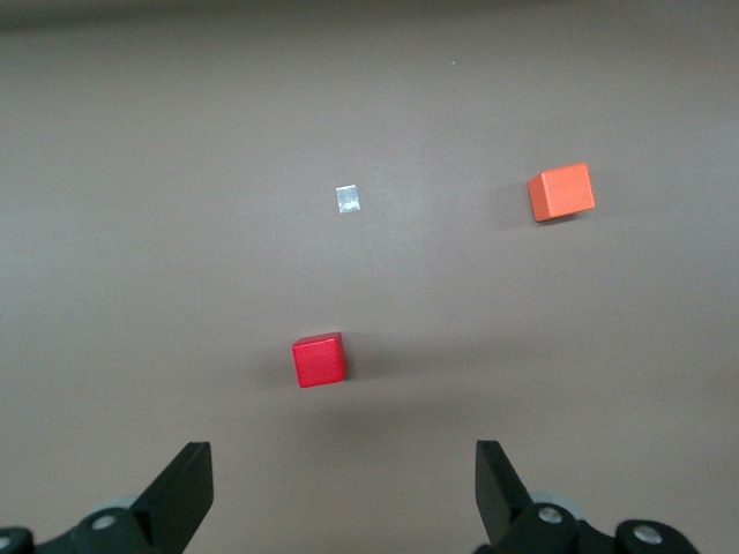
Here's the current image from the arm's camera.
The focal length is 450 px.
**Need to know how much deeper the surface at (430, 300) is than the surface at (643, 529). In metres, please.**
0.433m.

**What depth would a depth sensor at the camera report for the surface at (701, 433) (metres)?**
0.527m.

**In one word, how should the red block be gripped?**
Gently

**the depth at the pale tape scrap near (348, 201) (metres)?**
0.528m.

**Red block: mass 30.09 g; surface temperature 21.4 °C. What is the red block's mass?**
30.09 g

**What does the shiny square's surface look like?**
It is silvery and reflective with a slightly crinkled look.

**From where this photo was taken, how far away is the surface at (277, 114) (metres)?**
0.526m.

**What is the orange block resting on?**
A plain grey surface

